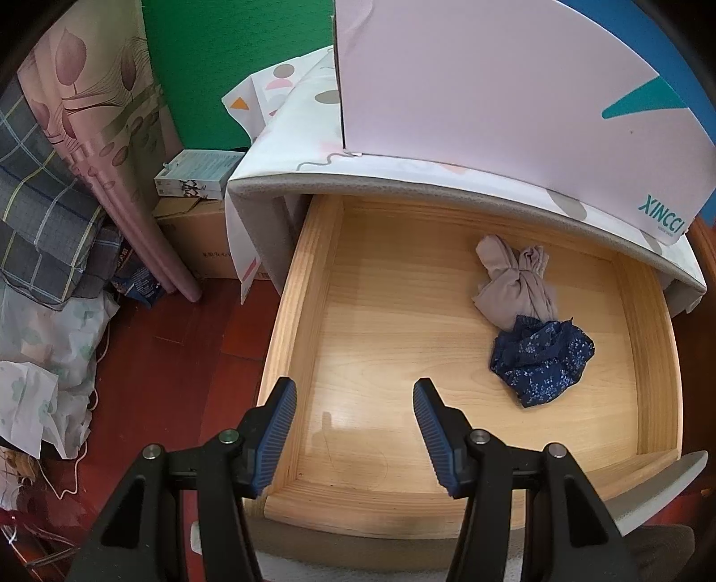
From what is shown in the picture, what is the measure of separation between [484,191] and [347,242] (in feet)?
0.578

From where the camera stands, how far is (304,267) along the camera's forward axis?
0.190 meters

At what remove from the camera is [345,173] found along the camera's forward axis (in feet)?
0.437

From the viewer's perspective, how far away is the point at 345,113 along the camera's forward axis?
0.121 m

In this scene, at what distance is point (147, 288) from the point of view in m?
0.594

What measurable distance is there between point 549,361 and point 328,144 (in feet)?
0.786

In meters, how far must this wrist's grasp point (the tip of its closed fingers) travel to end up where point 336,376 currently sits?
0.102

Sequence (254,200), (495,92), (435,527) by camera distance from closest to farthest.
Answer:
(495,92) → (435,527) → (254,200)

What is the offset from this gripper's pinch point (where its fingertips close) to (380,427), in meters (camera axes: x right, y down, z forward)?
(0.022, 0.063, 0.079)

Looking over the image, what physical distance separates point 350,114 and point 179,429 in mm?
666

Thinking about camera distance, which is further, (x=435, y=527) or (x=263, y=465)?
(x=435, y=527)

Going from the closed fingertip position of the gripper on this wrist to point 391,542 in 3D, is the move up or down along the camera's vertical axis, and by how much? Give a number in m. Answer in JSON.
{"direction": "down", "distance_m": 0.095}

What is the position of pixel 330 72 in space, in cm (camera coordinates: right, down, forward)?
(-2.6, -25.1, 21.4)

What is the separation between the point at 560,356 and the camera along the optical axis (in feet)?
0.615

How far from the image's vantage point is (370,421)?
212 millimetres

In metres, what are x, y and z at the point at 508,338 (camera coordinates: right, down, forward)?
(0.140, 0.028, 0.221)

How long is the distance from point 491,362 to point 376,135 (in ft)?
0.681

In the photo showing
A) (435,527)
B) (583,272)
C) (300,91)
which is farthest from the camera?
(583,272)

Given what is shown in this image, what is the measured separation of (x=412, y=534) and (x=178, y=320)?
70.0 centimetres

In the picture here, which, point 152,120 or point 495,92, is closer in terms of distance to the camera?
point 495,92

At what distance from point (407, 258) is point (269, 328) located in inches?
16.22

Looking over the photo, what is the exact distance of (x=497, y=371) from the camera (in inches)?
8.71

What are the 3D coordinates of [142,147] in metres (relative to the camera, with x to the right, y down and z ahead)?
(-0.404, -0.306, 0.342)

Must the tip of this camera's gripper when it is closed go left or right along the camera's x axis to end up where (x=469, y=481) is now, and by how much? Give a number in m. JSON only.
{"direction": "right", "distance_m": 0.031}

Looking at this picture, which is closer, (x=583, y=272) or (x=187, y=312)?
(x=583, y=272)

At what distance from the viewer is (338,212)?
27.0 cm

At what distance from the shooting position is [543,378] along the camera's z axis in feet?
0.621
